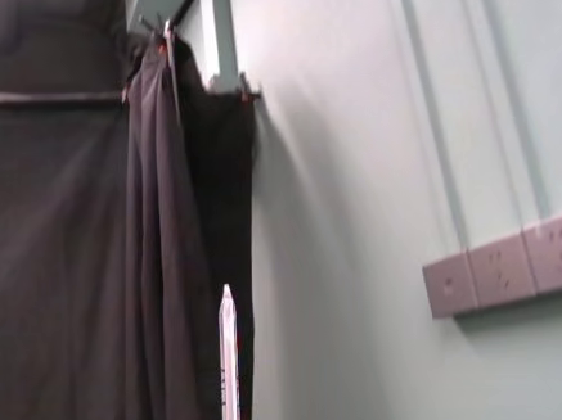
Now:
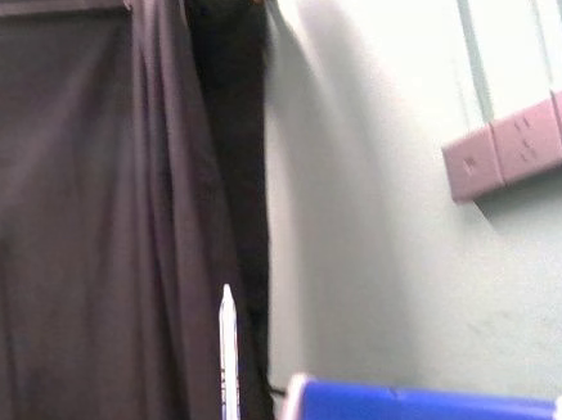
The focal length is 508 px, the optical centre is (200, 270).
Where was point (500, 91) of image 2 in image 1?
[475, 220]
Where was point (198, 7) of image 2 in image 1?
[192, 107]
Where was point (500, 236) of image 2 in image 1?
[478, 354]
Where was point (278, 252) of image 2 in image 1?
[260, 340]
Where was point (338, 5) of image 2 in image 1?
[323, 118]
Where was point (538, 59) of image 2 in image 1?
[508, 197]
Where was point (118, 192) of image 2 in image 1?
[107, 278]
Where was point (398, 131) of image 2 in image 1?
[379, 241]
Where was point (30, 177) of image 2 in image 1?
[19, 261]
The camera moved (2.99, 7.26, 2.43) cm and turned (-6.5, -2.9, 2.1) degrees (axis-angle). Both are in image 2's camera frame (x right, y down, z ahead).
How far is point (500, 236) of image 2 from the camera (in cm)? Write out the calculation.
In image 1: (478, 354)
Lens distortion: small
Corrected for the turn = (478, 354) rotated by (6.5, 2.9, -2.1) degrees = (511, 286)
Disparity in y = 286 - 236 = 50 px
Pixels from centre = 286 - 270 = 16 px
Depth = (focal length * move down - pixels from centre * move ahead) / disparity = (508 * 7.26 - 16 * 2.43) / 50 = (3688.08 - 38.88) / 50 = 3649.2 / 50 = 73.0 cm
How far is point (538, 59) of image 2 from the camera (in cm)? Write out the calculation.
In image 1: (508, 197)
Lens distortion: small
Corrected for the turn = (508, 197) rotated by (6.5, 2.9, -2.1) degrees = (549, 121)
Disparity in y = 121 - 59 = 62 px
Pixels from centre = 121 - 270 = -149 px
Depth = (focal length * move down - pixels from centre * move ahead) / disparity = (508 * 7.26 - (-149) * 2.43) / 62 = (3688.08 - (-362.07)) / 62 = 4050.15 / 62 = 65.3 cm
